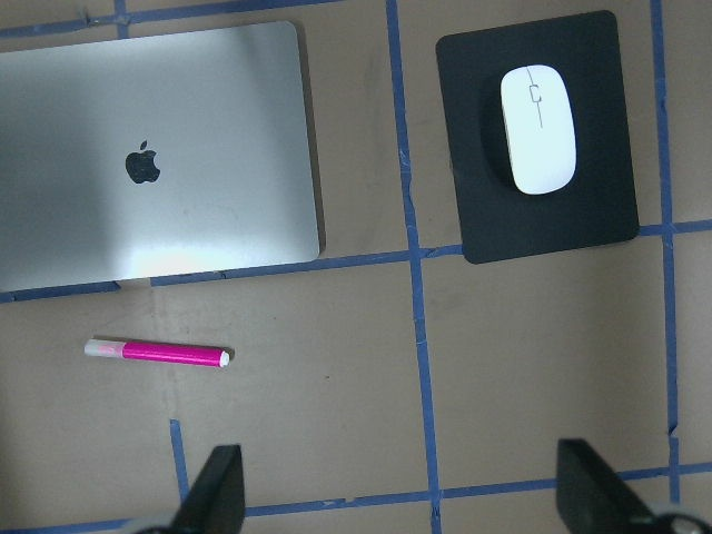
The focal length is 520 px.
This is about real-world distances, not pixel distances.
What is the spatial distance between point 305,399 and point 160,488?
170mm

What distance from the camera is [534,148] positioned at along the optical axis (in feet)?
1.471

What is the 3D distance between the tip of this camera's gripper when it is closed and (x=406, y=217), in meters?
0.338

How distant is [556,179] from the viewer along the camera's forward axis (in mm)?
457

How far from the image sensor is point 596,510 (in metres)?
0.120

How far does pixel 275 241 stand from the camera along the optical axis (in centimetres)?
47.7

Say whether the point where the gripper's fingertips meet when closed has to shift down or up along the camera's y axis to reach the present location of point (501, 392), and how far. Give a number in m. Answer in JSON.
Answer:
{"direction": "down", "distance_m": 0.063}

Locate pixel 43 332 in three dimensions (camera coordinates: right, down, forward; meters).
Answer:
(-0.300, 0.062, 0.492)

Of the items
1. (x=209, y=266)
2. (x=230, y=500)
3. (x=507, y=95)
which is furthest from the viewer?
(x=209, y=266)

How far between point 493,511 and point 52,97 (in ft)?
1.868

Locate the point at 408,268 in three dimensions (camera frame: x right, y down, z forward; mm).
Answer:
(47, 2, 486)

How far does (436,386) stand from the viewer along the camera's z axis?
0.498 meters

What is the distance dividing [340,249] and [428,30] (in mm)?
212

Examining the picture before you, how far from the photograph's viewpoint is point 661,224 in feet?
1.581

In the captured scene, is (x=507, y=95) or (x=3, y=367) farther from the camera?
(x=3, y=367)

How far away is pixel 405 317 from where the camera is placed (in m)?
0.491

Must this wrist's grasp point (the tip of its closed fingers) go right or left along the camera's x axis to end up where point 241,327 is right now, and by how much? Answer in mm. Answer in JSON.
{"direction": "left", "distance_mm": 122}

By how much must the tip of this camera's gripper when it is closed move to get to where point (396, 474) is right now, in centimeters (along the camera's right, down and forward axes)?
(2.6, 14.6, 34.7)

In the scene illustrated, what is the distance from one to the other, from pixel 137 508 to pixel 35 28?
1.519 ft

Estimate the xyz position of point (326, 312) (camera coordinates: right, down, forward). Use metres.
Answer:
(-0.030, 0.043, 0.490)

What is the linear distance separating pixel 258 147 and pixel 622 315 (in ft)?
1.229

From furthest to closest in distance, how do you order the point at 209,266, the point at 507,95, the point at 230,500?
the point at 209,266, the point at 507,95, the point at 230,500

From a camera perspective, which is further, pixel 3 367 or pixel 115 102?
pixel 3 367

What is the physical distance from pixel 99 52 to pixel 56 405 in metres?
0.334

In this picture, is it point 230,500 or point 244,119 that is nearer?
point 230,500

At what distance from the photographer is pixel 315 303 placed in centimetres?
48.9

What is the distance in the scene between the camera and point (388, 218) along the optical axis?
48.1 centimetres
